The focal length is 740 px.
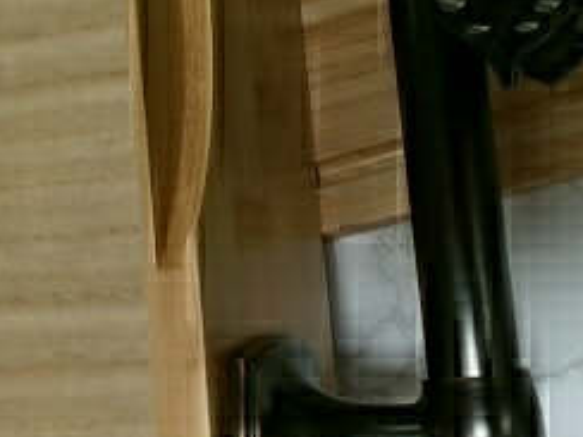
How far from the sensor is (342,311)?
248 mm

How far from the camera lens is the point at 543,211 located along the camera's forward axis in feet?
0.743

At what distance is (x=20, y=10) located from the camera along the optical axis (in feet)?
0.898

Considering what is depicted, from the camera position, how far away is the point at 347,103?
238mm

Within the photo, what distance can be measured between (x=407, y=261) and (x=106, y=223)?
0.336 feet

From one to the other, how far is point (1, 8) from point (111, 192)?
80 millimetres

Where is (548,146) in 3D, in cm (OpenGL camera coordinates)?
(8.0, 2.2, -22.2)

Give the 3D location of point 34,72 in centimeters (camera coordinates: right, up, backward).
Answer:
(-8.9, 5.1, -27.0)

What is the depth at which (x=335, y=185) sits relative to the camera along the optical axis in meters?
0.239

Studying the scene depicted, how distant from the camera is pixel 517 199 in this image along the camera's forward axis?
0.752 ft

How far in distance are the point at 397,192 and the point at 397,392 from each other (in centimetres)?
6.6

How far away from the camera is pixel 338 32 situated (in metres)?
0.240

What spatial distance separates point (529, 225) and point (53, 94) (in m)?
0.168

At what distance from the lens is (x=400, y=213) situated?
235 millimetres

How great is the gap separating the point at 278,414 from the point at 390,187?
105 mm

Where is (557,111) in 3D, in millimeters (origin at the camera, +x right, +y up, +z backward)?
(82, 33, -221)

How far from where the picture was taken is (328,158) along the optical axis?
23.9 centimetres
